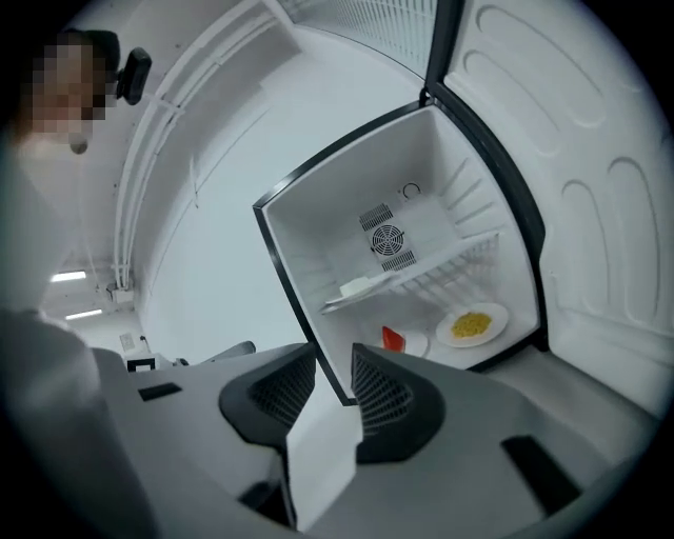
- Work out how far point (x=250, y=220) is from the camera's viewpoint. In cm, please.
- 77.5 cm or so.
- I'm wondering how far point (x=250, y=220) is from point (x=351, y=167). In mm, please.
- That's roughly 705 mm.
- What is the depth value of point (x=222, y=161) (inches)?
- Approximately 34.1 in.
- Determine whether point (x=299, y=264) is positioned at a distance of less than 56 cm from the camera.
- Yep
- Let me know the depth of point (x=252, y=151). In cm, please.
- The camera is 75.4 cm from point (x=252, y=151).
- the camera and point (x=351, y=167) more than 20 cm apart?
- Yep
